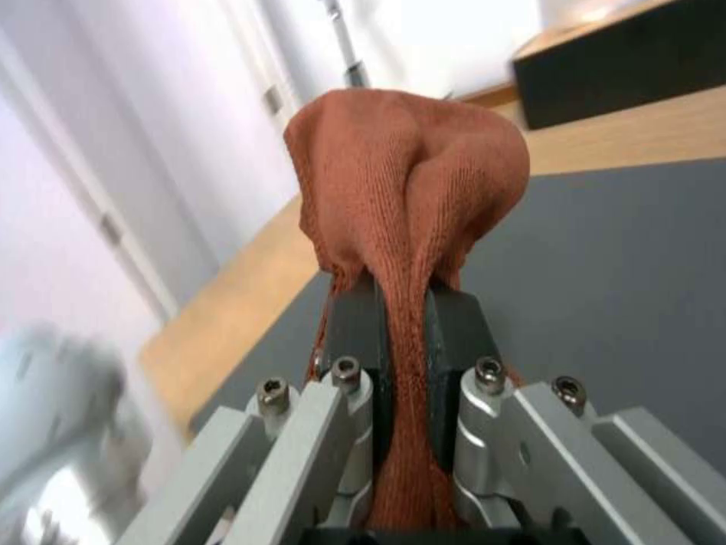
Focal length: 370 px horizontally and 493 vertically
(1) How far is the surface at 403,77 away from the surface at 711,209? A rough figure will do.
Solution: about 68 cm
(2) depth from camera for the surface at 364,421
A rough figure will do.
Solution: about 8 cm
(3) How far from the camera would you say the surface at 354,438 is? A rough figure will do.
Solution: about 8 cm
